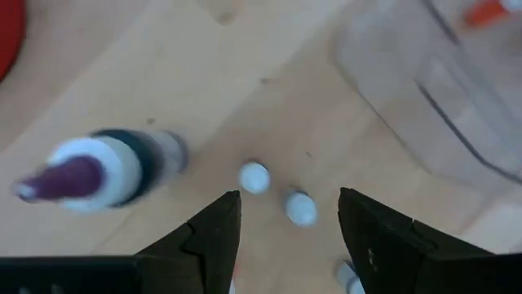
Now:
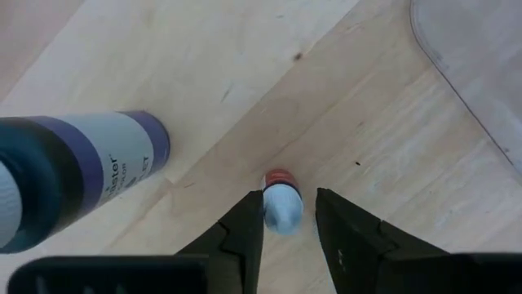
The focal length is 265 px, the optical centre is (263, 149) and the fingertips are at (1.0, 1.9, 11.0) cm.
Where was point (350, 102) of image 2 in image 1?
[301, 112]
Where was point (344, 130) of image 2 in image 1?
[297, 131]
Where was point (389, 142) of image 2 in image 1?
[329, 139]
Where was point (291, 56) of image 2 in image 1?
[259, 80]
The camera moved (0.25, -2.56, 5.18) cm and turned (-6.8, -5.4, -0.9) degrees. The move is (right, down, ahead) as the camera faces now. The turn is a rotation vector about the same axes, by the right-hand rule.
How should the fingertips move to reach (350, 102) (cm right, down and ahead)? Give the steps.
In image 1: (301, 112)
Lens distortion: small
With the camera's turn undone = (301, 112) rotated by (6.8, 5.4, 0.9) degrees = (329, 79)
Parallax in y = 79 − 102 = -23 px
Pixels from centre = 79 − 149 = -70 px
Depth = (focal length × move down − pixels from centre × move ahead) ÷ parallax = (265 × (-2.56) − (-70) × 5.18) ÷ (-23) = (-678.4 − (-362.6)) ÷ (-23) = -315.8 ÷ (-23) = 13.7 cm
Right of the camera = (x − centre x) × depth ÷ focal length = (350 − 263) × 13.7 ÷ 265 = 4.5 cm
Down from the camera = (y − centre y) × depth ÷ focal length = (102 − 149) × 13.7 ÷ 265 = -2.4 cm
Offset = (right, down, depth) − fingertips = (4.5, -2.4, 13.7) − (1.0, 1.9, 11.0) = (3.5, -4.3, 2.7) cm
Between the fingers? no
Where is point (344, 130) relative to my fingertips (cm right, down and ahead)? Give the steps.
In image 1: (297, 131)
Lens distortion: small
With the camera's turn undone = (297, 131) rotated by (6.8, 5.4, 0.9) degrees = (324, 99)
Parallax in y = 99 − 130 = -31 px
Pixels from centre = 99 − 149 = -50 px
Depth = (focal length × move down − pixels from centre × move ahead) ÷ parallax = (265 × (-2.56) − (-50) × 5.18) ÷ (-31) = (-678.4 − (-259)) ÷ (-31) = -419.4 ÷ (-31) = 13.5 cm
Right of the camera = (x − centre x) × depth ÷ focal length = (344 − 263) × 13.5 ÷ 265 = 4.1 cm
Down from the camera = (y − centre y) × depth ÷ focal length = (130 − 149) × 13.5 ÷ 265 = -1.0 cm
Offset = (right, down, depth) − fingertips = (4.1, -1.0, 13.5) − (1.0, 1.9, 11.0) = (3.1, -2.9, 2.5) cm
Between the fingers? no
